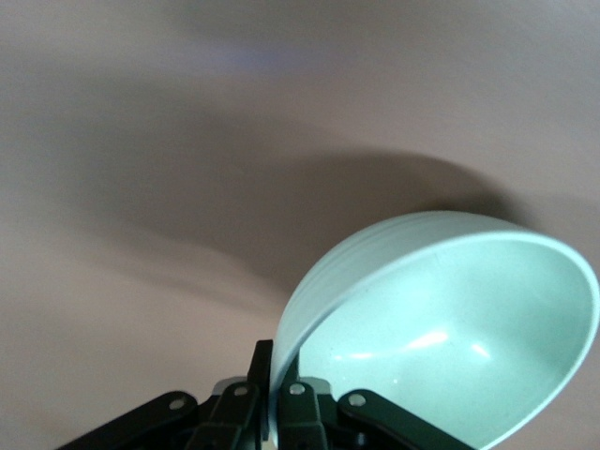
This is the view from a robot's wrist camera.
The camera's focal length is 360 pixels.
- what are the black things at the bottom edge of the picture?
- gripper fingers
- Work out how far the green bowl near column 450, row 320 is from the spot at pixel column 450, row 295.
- 1.5 cm.
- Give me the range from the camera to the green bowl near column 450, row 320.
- 18.8 cm.
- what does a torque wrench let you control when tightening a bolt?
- it lets you control how much torque you put on the bolt.
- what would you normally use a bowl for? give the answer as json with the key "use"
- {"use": "holding food"}
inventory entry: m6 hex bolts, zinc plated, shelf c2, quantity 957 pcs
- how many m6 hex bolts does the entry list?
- the entry lists 957 pcs of m6 hex bolts.
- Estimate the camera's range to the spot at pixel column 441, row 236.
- 12.1 cm.
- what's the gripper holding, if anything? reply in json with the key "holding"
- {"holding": "a pale green bowl"}
